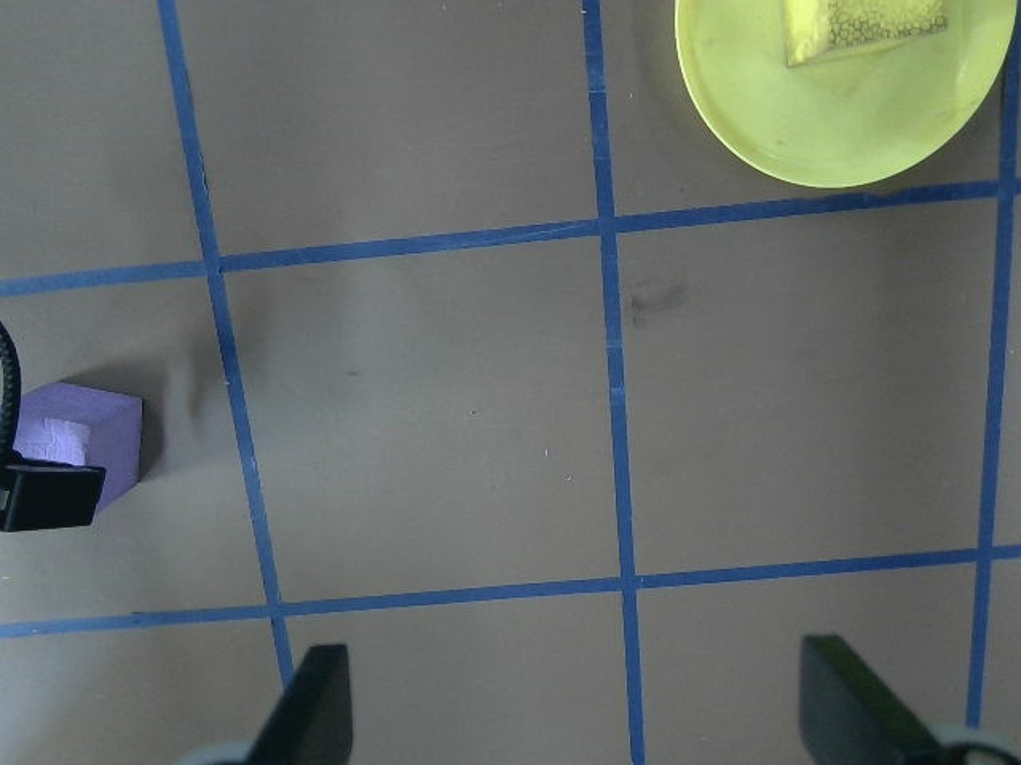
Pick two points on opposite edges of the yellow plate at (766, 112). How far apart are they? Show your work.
Physical span ≈ 16.5 cm
Edge pixels: (689, 94), (986, 94)
Apparent span = 986 - 689 = 297 px
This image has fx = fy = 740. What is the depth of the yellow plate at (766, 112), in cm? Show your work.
Depth = focal length · physical span / apparent span = 740 · 16.5 / 297 = 41.1 cm
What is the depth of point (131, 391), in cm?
48.0
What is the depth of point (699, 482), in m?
0.49
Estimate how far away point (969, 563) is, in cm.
49.8
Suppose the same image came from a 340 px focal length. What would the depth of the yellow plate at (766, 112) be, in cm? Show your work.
Depth = focal length · physical span / apparent span = 340 · 16.5 / 297 = 18.9 cm
